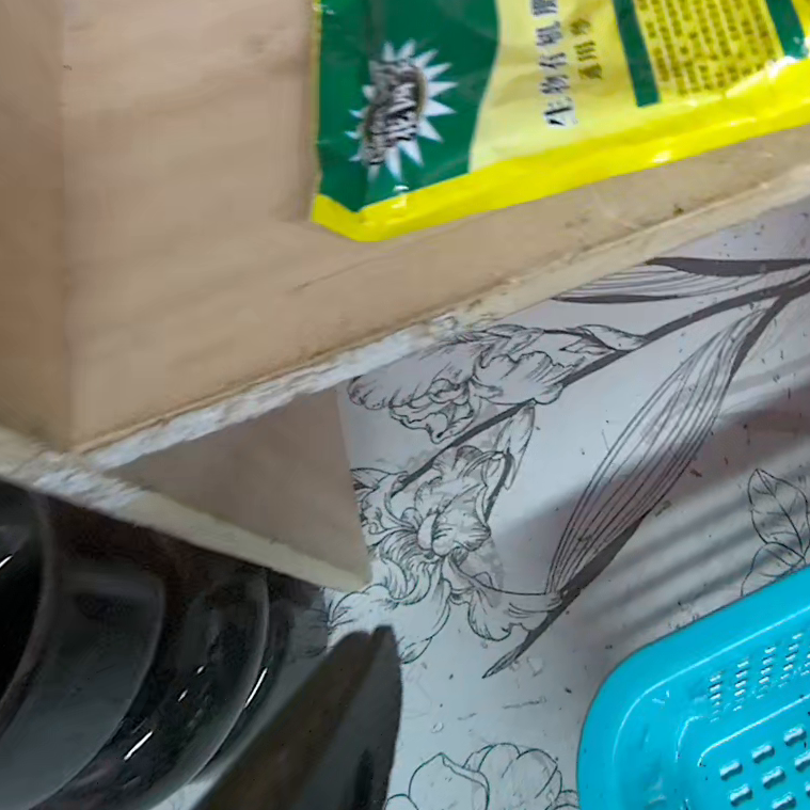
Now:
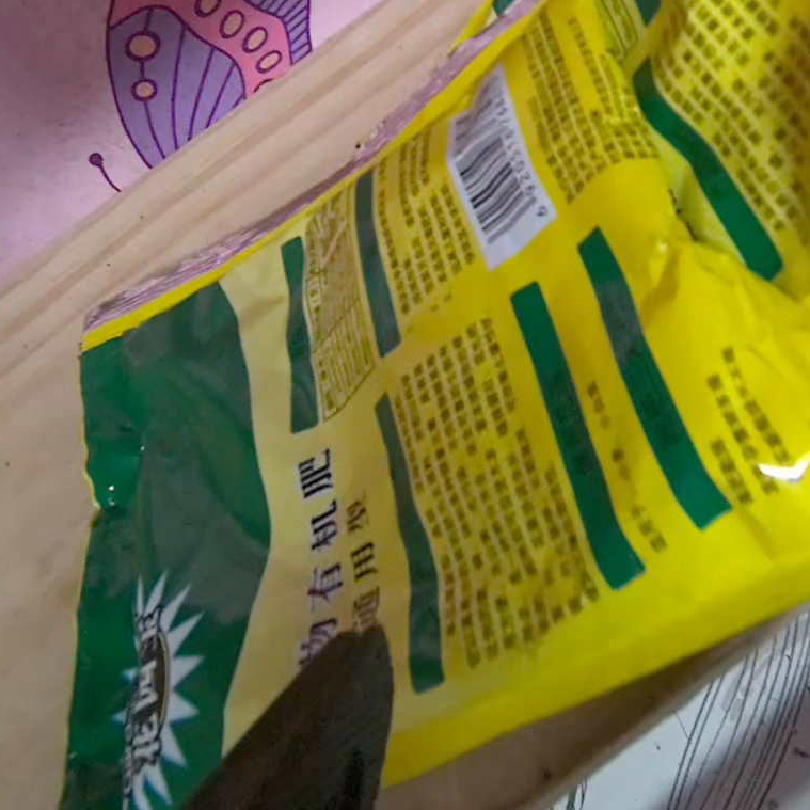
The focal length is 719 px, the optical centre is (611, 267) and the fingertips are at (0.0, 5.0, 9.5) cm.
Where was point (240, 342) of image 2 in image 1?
out of view
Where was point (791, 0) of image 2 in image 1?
out of view
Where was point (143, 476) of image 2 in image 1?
out of view
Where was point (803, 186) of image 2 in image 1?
out of view
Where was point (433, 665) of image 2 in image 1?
[652, 94]
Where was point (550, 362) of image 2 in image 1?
out of view
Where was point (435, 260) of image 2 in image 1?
out of view
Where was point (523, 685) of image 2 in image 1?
[715, 111]
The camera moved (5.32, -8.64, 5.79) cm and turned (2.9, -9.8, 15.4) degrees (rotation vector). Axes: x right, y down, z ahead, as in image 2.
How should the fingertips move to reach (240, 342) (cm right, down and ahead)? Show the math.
Match in image 1: out of view, so can't triangulate
Depth ≈ 15.3 cm
Right of the camera = (x − centre x) × depth ÷ focal length = (240 − 611) × 15.3 ÷ 719 = -7.9 cm
Down from the camera = (y − centre y) × depth ÷ focal length = (342 − 267) × 15.3 ÷ 719 = 1.6 cm
From the fingertips = (right, down, depth) − fingertips = (-7.9, 1.6, 15.3) − (0.0, 5.0, 9.5) = (-7.9, -3.4, 5.8) cm
Between the fingers? no
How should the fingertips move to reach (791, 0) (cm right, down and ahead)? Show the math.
Match in image 1: out of view, so can't triangulate
Depth ≈ 9.5 cm
Right of the camera ≈ 2.4 cm
Down from the camera ≈ -3.3 cm
From the fingertips = (right, down, depth) − fingertips = (2.4, -3.3, 9.5) − (0.0, 5.0, 9.5) = (2.4, -8.3, 0.0) cm
Between the fingers? no
